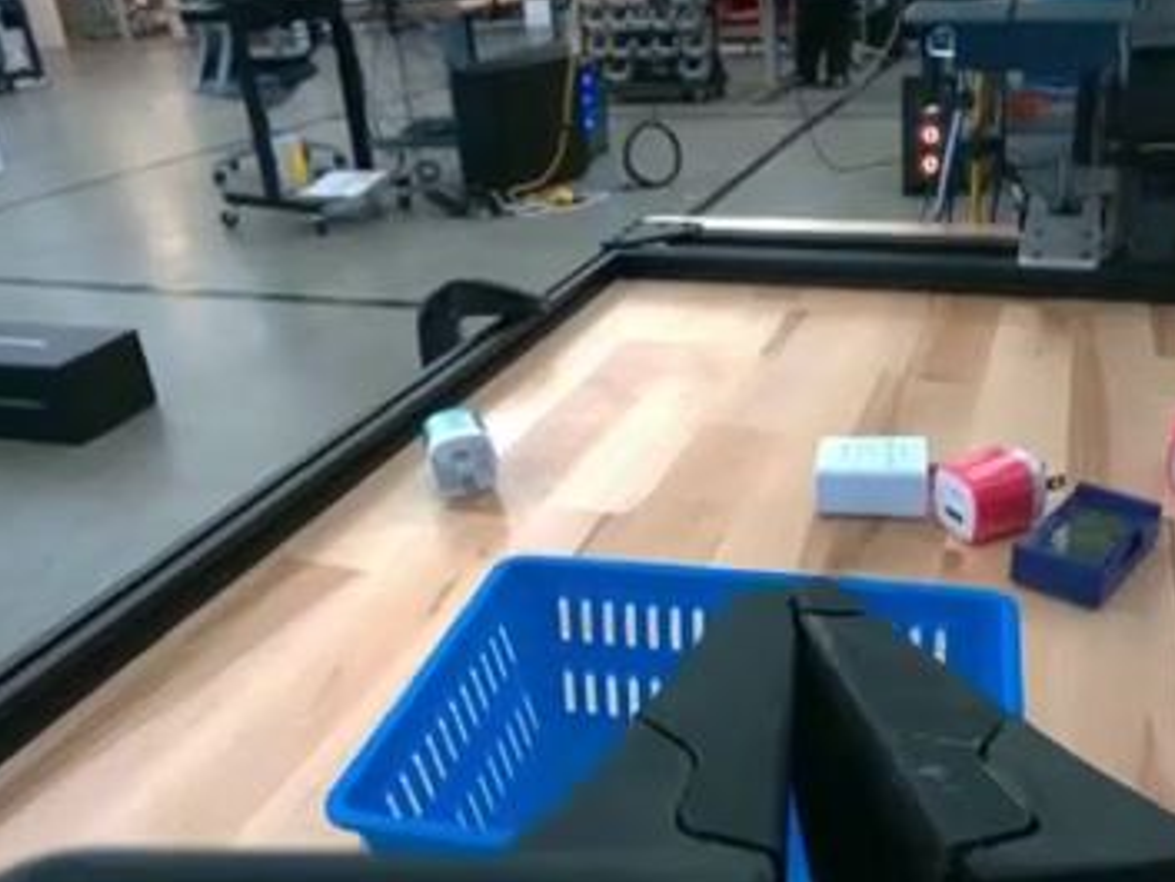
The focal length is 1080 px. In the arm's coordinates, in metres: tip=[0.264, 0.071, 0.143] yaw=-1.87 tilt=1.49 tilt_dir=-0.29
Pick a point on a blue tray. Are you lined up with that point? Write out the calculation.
Blue tray: pixel (564, 644)
Going straight down, the gripper lands: below the picture
Error right in the picture ≈ -0.059 m
Error up in the picture ≈ 0.184 m
Picture right, in the arm's axes = (cos(yaw), sin(yaw)) = (cos(-1.87), sin(-1.87)) = (-0.295, -0.956)
Picture up, in the arm's axes = (-sin(yaw), cos(yaw)) = (0.956, -0.295)
Move = error right × picture right + error up × picture up = -0.059 × (-0.295, -0.956) + 0.184 × (0.956, -0.295) = (0.193, 0.002) m
New position = tip + move = (0.264, 0.071) + (0.193, 0.002) = (0.457, 0.073) m
Length of the move = √(0.193² + 0.002²) = 0.193 m
Lined up (within 0.02 m)? 0.193 ≥ 0.02, so no
